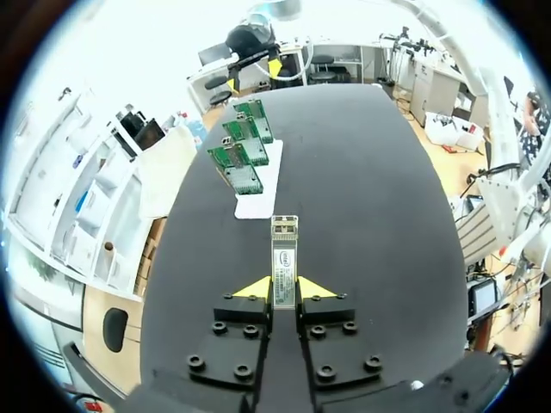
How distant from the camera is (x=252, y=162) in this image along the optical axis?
14.71 inches

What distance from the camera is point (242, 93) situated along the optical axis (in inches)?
103.91

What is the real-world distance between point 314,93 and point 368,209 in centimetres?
53.8

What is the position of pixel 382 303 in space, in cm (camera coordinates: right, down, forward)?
(15.3, 14.4, 22.3)

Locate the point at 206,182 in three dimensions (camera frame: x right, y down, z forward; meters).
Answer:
(-0.206, -0.073, 0.447)

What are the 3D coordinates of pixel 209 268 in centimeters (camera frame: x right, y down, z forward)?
(-14.3, 11.3, 31.7)

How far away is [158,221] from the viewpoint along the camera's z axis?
1.464 metres

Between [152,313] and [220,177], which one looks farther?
[220,177]

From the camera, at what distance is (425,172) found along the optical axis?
322 millimetres

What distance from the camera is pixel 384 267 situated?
0.253m

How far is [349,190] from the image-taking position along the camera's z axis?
0.344m

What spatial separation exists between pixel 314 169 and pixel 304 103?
0.334 m

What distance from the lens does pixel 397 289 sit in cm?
22.8

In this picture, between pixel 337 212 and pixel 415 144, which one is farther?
pixel 415 144

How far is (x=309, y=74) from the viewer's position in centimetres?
191.1

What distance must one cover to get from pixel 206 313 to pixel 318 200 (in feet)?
0.994

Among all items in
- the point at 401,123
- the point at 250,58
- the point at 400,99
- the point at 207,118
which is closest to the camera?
the point at 250,58

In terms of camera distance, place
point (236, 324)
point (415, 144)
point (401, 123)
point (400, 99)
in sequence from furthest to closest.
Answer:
1. point (400, 99)
2. point (401, 123)
3. point (415, 144)
4. point (236, 324)

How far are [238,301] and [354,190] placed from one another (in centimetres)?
32.1

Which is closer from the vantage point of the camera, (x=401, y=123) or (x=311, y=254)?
(x=311, y=254)

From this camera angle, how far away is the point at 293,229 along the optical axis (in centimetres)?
10.7

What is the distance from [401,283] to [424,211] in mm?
154

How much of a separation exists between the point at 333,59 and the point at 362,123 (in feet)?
6.442
